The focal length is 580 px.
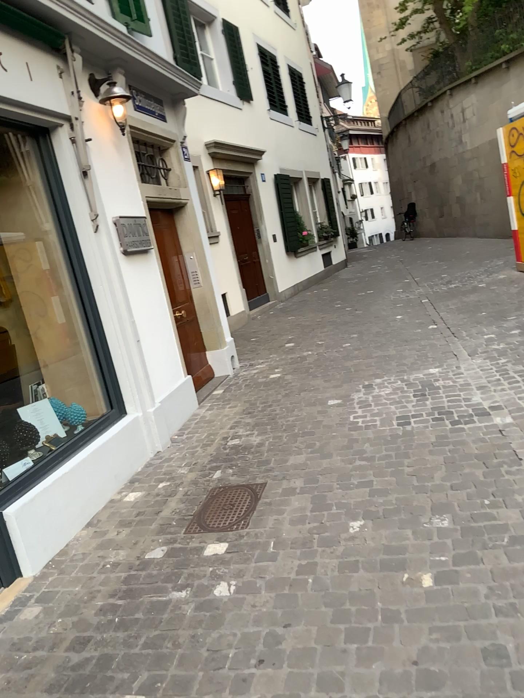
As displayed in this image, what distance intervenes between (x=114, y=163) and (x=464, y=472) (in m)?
3.30

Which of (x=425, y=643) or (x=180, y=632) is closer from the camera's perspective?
(x=425, y=643)

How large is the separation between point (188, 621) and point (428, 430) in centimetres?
204

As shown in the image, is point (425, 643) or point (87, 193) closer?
point (425, 643)

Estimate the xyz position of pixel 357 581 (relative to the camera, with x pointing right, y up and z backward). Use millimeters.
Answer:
(382, -946, -2348)

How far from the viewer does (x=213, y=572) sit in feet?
8.55

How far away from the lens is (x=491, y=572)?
2238 mm

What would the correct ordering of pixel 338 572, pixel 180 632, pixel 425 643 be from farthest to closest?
pixel 338 572 > pixel 180 632 > pixel 425 643

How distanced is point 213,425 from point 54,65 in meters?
2.79

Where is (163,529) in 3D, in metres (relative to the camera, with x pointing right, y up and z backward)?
(-0.53, -0.98, -3.11)

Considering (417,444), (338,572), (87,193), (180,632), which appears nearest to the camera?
(180,632)

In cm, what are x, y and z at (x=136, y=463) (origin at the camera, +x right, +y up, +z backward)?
(-89, -82, -410)

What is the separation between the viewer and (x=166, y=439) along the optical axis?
449 cm

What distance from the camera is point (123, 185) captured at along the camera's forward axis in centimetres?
449

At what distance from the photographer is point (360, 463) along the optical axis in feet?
11.3

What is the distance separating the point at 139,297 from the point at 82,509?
5.86ft

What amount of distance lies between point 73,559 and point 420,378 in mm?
3002

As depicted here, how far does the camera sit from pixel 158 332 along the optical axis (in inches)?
188

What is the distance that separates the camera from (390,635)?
202 cm

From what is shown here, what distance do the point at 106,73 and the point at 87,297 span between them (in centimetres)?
188

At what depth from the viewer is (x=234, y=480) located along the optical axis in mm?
3572

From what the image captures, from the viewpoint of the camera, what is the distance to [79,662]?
2191 millimetres

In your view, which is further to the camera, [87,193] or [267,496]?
[87,193]
